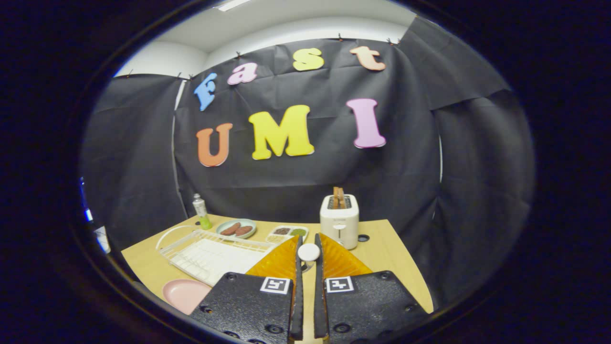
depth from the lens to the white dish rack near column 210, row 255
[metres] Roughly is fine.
0.37
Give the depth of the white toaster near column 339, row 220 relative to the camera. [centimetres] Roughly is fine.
43
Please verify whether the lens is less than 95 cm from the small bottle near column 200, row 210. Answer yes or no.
yes
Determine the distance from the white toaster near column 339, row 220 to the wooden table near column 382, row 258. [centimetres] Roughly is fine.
21
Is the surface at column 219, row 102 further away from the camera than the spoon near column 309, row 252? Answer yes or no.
yes
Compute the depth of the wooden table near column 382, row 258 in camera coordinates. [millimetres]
369
